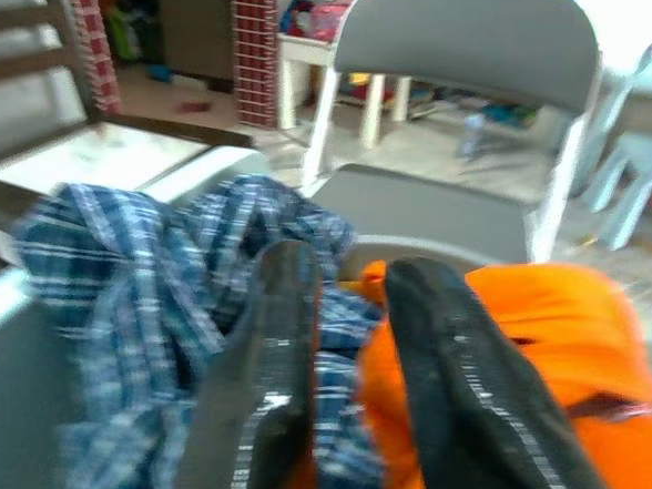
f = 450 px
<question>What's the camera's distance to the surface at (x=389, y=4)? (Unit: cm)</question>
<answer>77.2 cm</answer>
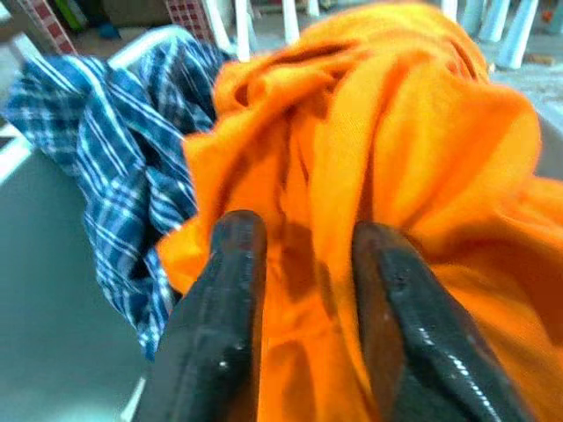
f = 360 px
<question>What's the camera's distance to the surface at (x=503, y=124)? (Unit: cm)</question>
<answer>9.7 cm</answer>
